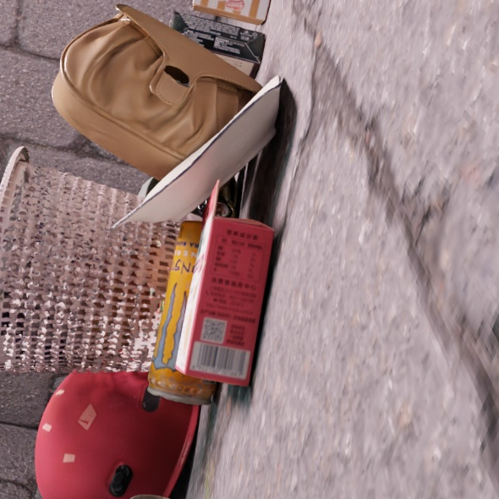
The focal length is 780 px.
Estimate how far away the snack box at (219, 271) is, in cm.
54.3
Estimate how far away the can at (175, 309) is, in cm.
64.8
